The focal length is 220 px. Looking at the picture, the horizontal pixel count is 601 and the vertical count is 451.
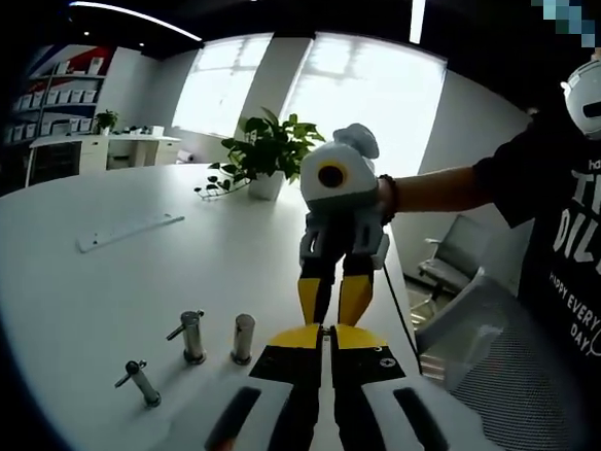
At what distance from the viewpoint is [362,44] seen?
2038 millimetres

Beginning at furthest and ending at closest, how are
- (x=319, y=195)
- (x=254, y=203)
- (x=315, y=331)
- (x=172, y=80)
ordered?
1. (x=172, y=80)
2. (x=254, y=203)
3. (x=319, y=195)
4. (x=315, y=331)

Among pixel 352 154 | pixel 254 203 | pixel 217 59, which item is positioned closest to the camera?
pixel 352 154

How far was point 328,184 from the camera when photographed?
203 mm

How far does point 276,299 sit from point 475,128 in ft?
9.239

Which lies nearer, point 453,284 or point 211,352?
point 211,352

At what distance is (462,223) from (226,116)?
3.491 metres

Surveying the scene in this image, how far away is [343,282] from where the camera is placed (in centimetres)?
16.6

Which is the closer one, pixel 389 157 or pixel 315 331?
pixel 315 331

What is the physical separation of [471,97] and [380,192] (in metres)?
2.843

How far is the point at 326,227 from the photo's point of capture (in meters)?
0.217

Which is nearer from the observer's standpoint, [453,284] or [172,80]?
[453,284]

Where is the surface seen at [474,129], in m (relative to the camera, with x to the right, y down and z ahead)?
(2.004, -1.164, 1.766)

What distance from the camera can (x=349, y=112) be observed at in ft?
7.629

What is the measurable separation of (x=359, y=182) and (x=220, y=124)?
3508 millimetres

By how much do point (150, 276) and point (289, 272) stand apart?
0.266 meters

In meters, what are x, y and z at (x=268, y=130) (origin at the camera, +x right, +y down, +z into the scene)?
(-0.133, -0.372, 0.796)

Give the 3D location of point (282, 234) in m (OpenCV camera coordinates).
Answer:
(-0.050, 0.024, 0.606)

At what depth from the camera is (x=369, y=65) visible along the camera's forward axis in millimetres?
2088

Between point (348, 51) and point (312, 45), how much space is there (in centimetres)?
52.6

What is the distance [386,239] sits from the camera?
19.1cm

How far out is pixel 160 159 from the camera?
2610 mm

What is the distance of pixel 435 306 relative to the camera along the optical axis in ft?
5.665
